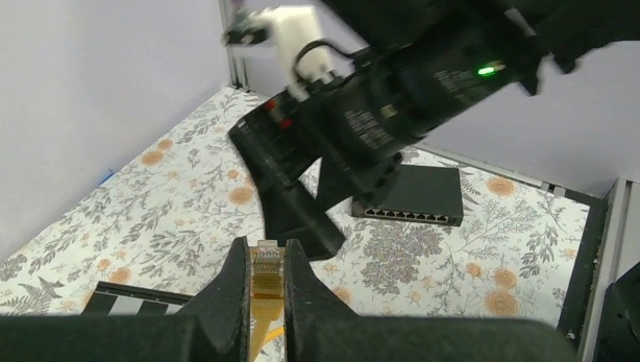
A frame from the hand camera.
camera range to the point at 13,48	55 cm
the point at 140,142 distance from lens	81 cm
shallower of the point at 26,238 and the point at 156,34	the point at 26,238
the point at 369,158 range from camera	29 cm
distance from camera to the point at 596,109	69 cm
